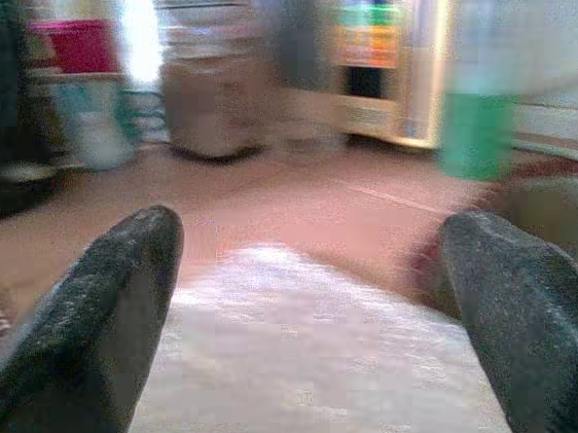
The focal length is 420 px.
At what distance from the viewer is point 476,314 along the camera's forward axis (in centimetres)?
8.6

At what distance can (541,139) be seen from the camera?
507 millimetres

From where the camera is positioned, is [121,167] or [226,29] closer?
[226,29]

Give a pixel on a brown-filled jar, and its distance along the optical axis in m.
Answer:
(214,97), 0.436 m

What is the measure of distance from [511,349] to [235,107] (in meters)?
0.414

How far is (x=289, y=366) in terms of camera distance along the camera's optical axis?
186 millimetres

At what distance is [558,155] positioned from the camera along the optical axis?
45.2 centimetres

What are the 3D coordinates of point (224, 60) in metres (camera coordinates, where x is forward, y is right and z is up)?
(0.425, -0.068, 0.164)

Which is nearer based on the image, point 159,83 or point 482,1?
point 482,1

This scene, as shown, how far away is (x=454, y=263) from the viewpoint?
0.315 ft

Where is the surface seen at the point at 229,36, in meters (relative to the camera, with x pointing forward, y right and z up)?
(0.424, -0.062, 0.189)

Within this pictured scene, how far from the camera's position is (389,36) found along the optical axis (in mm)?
412

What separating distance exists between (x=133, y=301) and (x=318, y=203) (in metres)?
0.312

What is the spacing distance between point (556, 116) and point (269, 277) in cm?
44.9

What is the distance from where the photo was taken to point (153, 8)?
0.474 meters

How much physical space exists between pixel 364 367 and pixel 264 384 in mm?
44

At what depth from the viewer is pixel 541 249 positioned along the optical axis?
75mm

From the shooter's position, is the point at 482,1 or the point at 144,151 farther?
the point at 144,151
